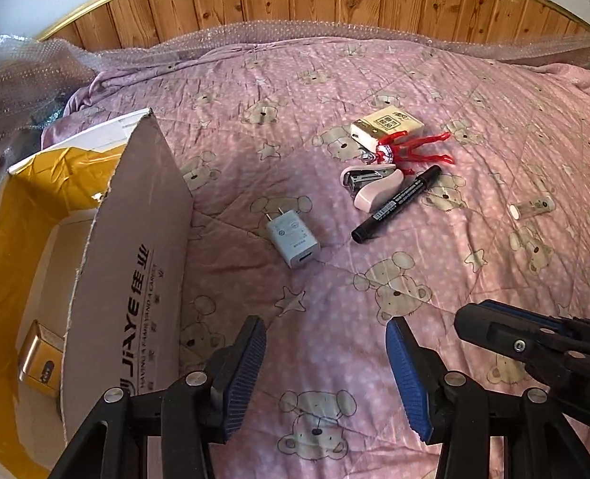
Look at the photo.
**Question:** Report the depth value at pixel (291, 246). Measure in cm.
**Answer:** 24.1 cm

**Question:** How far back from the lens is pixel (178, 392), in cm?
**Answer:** 7.2 cm

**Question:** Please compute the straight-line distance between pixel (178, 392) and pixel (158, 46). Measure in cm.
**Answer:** 60.4 cm

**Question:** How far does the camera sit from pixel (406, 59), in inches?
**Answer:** 18.1 in

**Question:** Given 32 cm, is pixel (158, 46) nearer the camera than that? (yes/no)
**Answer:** no

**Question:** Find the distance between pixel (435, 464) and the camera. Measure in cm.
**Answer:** 15.0 cm

